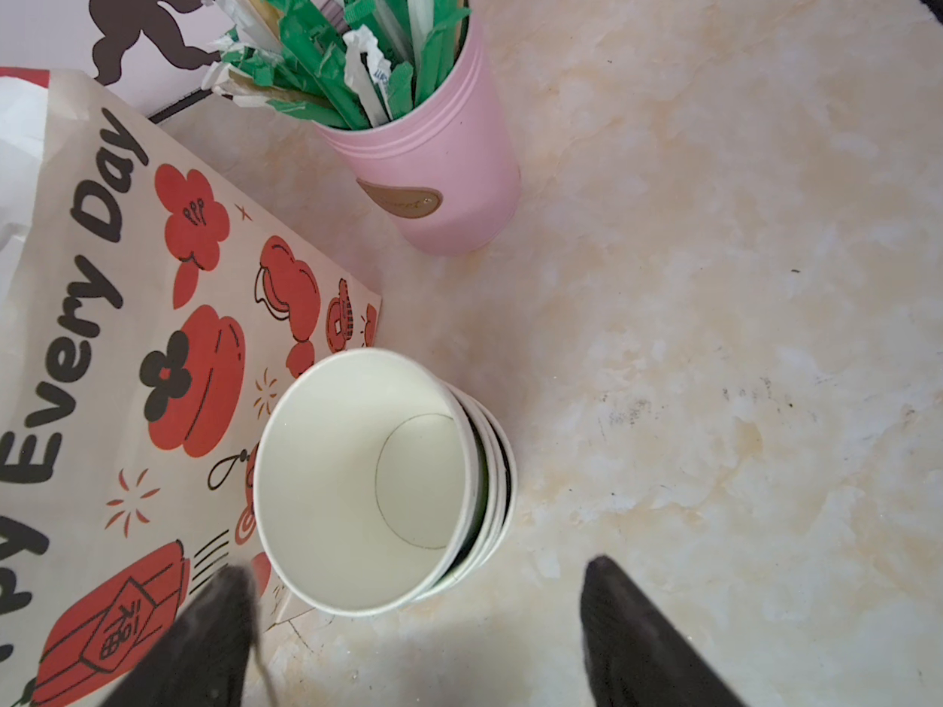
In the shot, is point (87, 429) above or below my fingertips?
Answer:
above
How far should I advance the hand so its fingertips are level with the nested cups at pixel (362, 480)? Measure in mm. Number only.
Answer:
131
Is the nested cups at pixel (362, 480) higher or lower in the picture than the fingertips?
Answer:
higher
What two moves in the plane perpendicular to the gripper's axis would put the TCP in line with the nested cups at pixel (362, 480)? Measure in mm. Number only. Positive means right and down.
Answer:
(-24, 106)
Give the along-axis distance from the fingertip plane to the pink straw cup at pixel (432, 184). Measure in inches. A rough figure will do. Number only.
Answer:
9
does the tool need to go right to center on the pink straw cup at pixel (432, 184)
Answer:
yes
